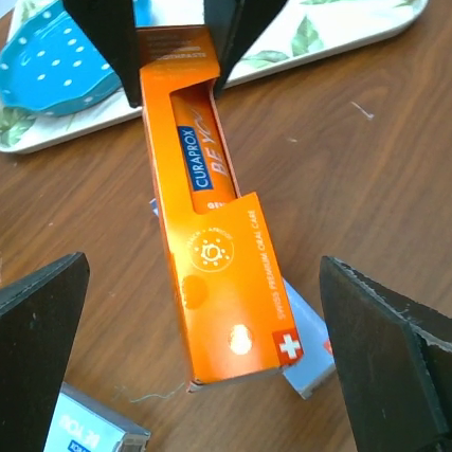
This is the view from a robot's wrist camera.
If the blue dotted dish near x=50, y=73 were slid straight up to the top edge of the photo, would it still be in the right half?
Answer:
no
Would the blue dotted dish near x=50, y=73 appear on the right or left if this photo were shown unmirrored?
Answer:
left
